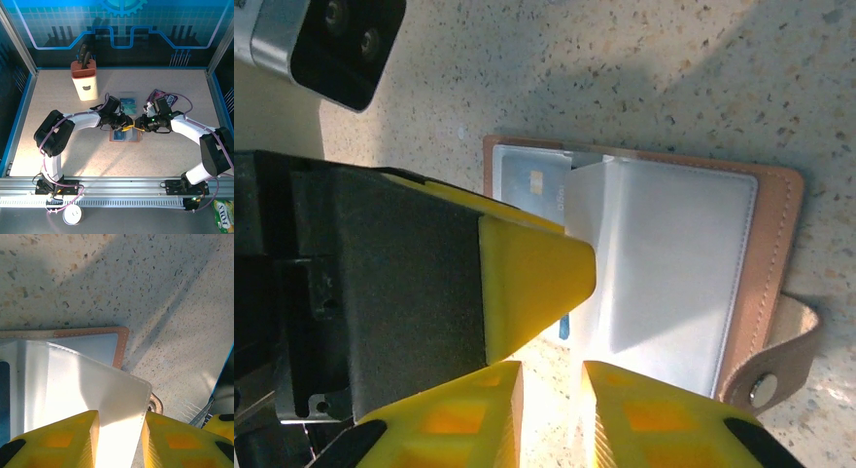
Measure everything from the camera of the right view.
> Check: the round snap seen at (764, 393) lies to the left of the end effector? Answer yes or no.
No.
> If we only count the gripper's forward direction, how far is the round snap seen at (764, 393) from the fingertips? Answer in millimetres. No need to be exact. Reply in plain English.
Still 8 millimeters.
